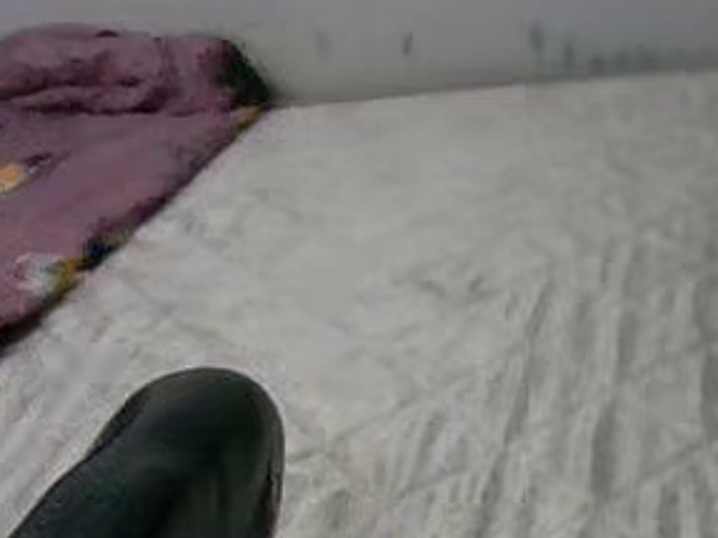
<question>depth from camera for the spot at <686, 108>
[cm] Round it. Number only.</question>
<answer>117</answer>
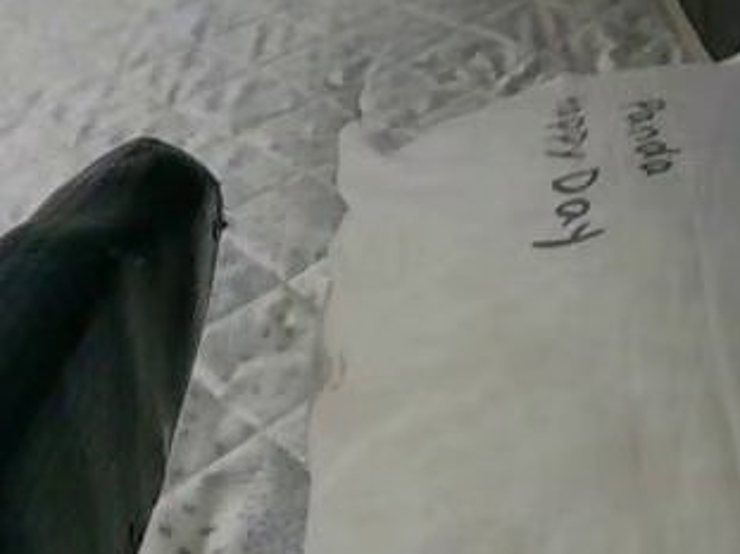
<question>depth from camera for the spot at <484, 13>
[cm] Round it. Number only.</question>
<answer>97</answer>
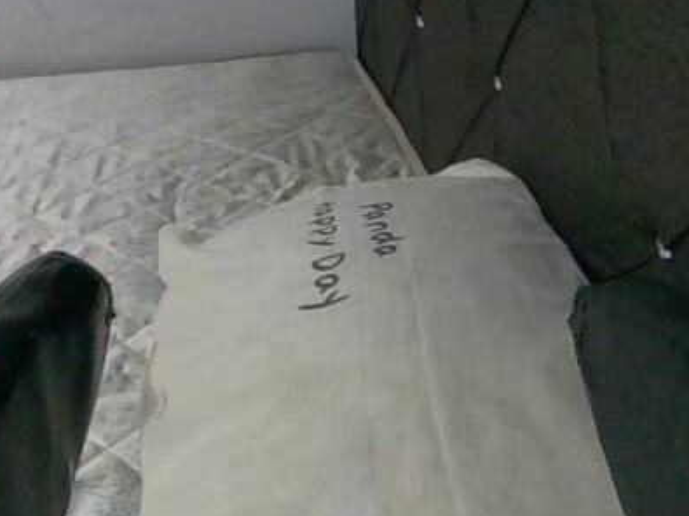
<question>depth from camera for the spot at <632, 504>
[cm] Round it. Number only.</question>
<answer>9</answer>
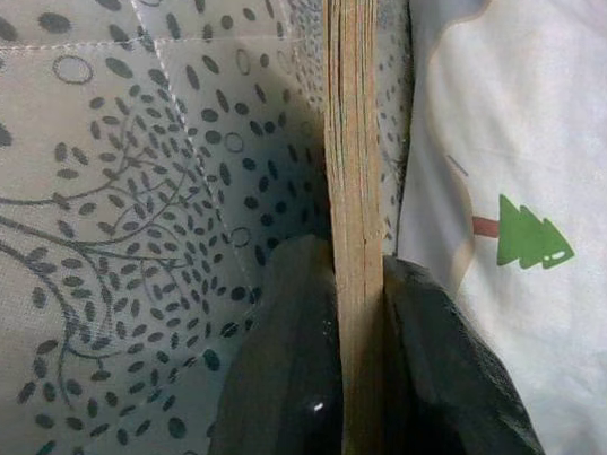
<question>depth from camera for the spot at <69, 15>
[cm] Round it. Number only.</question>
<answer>11</answer>
